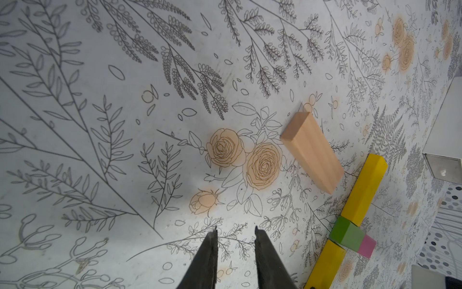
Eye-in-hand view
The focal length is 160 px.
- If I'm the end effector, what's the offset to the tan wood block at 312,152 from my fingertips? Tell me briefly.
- I'd say 2.8 inches to the right, 0.7 inches up and 2.5 inches forward.
